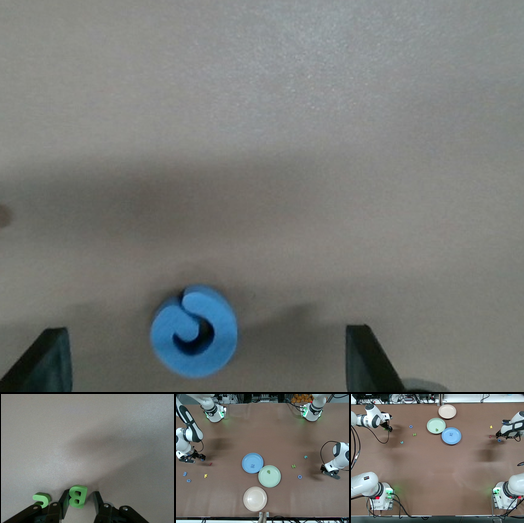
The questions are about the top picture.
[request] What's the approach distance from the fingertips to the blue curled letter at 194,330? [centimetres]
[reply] 0.9 cm
